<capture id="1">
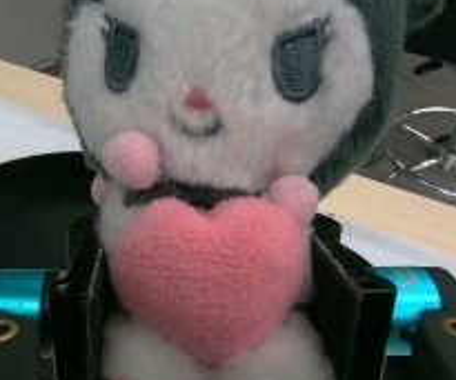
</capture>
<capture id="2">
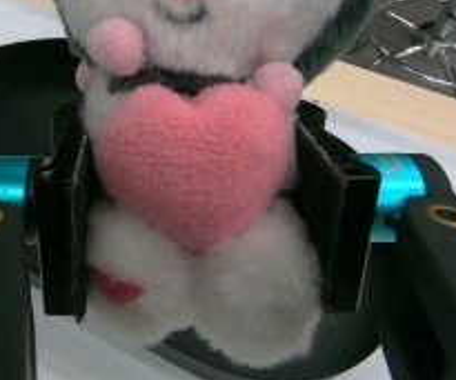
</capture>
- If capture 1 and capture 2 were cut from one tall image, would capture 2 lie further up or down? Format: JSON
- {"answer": "down"}
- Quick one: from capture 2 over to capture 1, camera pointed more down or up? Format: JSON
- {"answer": "up"}
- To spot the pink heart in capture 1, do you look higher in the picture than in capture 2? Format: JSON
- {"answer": "no"}
